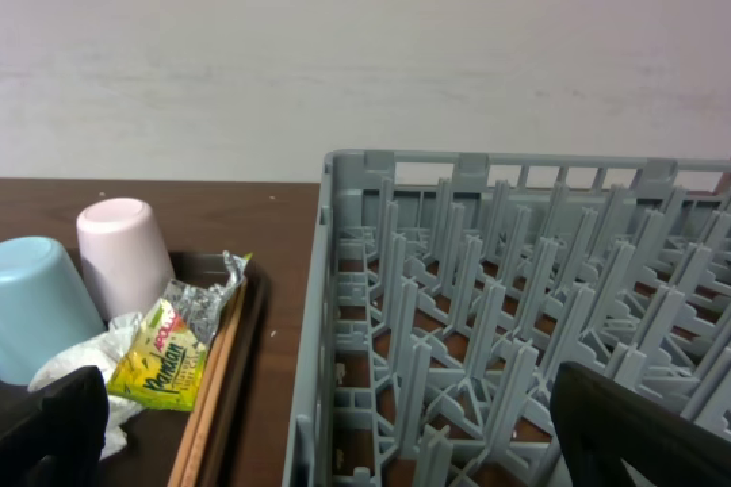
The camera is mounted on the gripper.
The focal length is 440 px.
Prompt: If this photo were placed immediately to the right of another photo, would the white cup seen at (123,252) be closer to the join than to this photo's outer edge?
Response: yes

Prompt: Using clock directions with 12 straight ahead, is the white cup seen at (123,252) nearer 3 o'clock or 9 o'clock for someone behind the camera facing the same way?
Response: 9 o'clock

